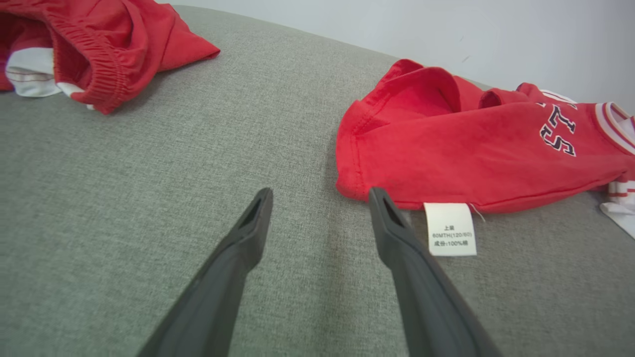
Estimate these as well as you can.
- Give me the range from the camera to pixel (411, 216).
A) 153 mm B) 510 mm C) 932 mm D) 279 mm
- A
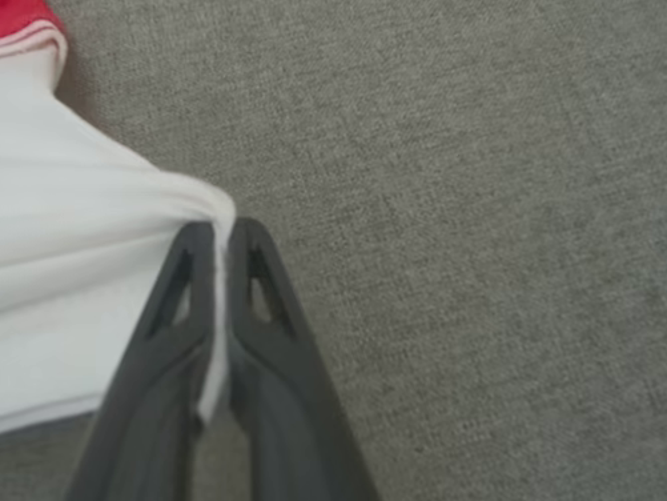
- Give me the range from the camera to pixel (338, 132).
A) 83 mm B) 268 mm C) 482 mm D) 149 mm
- D
